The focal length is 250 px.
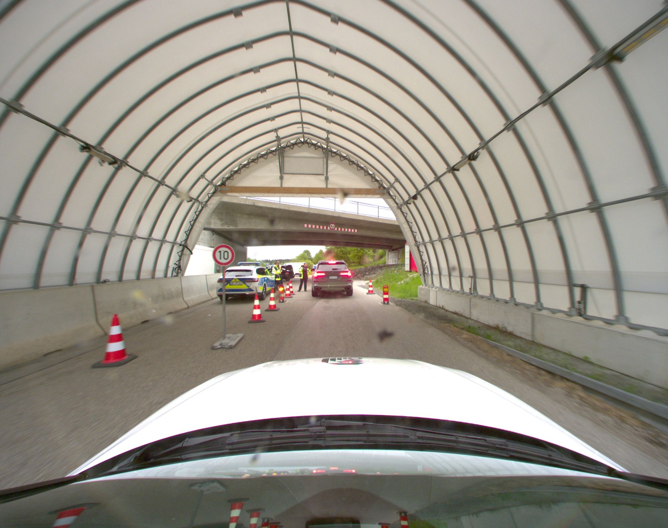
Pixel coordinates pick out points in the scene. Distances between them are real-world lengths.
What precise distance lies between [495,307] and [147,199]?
10002 millimetres

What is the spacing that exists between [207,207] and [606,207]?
11657 millimetres

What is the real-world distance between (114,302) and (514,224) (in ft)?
30.9

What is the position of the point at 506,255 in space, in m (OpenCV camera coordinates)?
(3.99, -0.15, 5.95)

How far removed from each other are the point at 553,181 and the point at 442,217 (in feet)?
12.8

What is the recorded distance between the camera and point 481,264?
23.2ft

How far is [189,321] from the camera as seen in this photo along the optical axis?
6.91 metres

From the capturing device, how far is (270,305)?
8453mm

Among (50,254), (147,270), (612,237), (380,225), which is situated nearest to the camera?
(612,237)

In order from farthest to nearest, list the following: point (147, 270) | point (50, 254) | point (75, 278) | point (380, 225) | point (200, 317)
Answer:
point (380, 225)
point (147, 270)
point (200, 317)
point (75, 278)
point (50, 254)

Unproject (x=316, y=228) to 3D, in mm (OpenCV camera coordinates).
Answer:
(-2058, -3174, 23329)

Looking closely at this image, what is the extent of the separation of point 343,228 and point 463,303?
18.1m

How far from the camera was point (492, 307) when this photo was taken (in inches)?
246

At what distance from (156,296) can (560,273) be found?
10.3m

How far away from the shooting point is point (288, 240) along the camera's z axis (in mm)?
32559

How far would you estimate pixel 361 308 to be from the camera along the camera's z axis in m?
8.51

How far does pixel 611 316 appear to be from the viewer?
3.95 meters

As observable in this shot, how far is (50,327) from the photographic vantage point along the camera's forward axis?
4.58 metres

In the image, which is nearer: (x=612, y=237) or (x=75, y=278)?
(x=612, y=237)

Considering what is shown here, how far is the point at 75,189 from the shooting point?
526cm

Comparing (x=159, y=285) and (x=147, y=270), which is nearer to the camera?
(x=159, y=285)

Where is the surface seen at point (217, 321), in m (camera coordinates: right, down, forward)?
(-3.28, 1.57, 6.77)

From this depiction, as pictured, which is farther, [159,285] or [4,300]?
[159,285]
